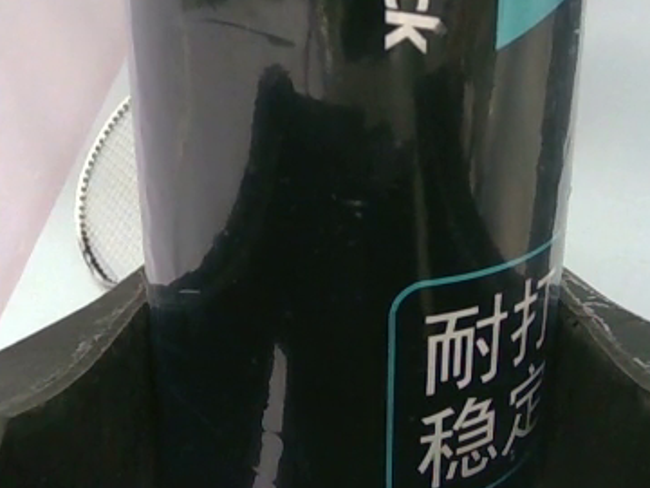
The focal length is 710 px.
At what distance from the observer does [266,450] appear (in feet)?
0.310

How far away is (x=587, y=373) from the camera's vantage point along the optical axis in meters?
0.096

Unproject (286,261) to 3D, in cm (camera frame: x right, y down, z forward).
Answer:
(-0.4, 0.2, 8.3)

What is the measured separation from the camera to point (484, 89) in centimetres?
7.6

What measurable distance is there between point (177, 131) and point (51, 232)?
68.5 centimetres

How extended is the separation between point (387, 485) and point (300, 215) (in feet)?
0.124

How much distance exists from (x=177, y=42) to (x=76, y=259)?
0.633 m

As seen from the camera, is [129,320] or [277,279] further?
[129,320]

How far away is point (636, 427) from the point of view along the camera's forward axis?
0.080m

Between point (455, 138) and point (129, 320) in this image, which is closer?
point (455, 138)

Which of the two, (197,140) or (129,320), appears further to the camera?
(129,320)

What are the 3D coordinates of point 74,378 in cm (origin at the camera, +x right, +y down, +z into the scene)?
(-2.9, 1.5, 8.4)

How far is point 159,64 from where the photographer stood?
0.280 feet

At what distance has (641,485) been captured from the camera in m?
0.079

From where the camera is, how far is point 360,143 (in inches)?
3.00

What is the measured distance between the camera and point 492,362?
0.091 m

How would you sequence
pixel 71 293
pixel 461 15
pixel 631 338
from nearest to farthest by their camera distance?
pixel 461 15, pixel 631 338, pixel 71 293

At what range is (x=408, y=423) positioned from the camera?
0.090 m

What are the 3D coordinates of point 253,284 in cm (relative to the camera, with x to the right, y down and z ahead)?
(-0.8, 0.5, 8.6)

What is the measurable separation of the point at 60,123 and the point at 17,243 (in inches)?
5.05

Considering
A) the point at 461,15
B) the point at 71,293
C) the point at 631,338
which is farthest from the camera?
the point at 71,293

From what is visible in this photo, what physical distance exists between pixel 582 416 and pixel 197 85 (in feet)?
0.226
